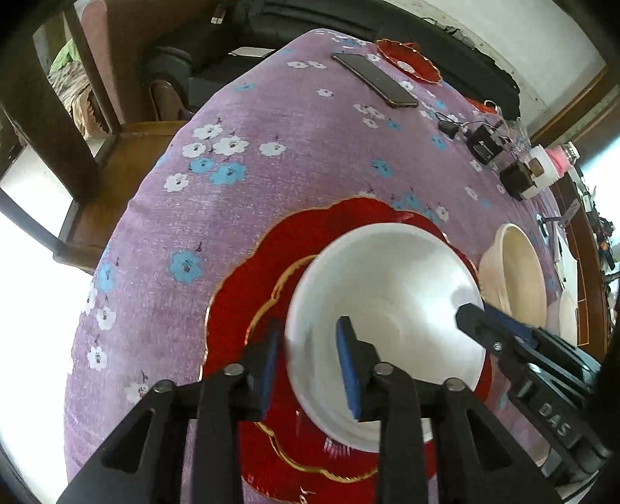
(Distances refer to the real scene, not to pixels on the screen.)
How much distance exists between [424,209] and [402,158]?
66 mm

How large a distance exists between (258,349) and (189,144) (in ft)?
0.57

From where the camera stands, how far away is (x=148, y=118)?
87.4 centimetres

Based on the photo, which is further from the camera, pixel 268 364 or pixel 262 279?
pixel 262 279

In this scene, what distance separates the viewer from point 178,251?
141 millimetres

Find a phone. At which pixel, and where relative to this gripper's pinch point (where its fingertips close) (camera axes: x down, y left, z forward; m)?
(374, 80), offset (-0.319, -0.103, 0.154)

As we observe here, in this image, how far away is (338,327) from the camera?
11.1 centimetres

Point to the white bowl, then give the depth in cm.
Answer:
(388, 295), 14.9 cm

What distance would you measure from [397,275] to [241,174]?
133 millimetres

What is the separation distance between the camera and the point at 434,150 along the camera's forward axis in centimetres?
26.6

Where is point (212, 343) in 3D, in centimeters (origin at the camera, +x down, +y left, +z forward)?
(3.8, 4.4, 9.9)

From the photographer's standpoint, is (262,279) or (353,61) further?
(353,61)

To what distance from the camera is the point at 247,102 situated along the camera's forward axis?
7.71 inches

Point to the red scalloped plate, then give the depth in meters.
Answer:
(248, 279), 0.112 meters

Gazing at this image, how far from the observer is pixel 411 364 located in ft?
0.45

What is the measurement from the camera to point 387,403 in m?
0.06

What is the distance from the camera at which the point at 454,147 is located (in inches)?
11.45

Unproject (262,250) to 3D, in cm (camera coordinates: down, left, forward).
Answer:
(-0.5, 2.3, 11.7)

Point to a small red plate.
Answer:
[409,60]

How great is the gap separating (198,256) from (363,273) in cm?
10.5

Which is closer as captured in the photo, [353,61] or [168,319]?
[168,319]
